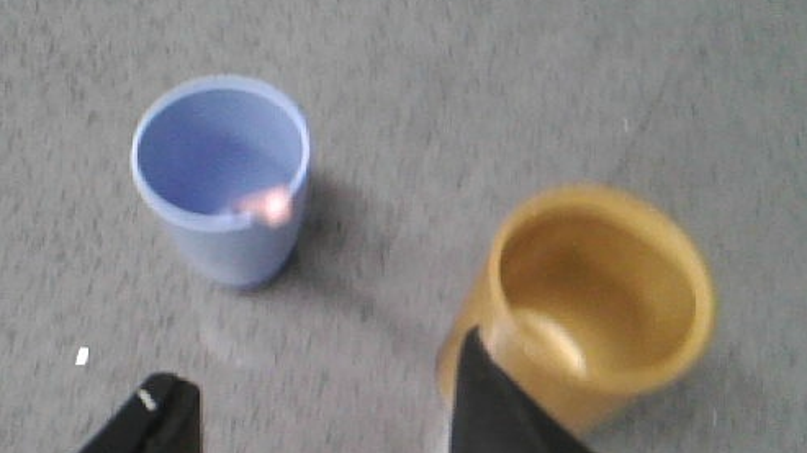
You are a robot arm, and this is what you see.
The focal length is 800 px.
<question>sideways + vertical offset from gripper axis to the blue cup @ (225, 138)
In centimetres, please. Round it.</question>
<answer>Left by 5cm; down by 4cm.</answer>
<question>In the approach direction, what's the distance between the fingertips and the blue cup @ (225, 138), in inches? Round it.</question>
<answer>Approximately 11in.</answer>
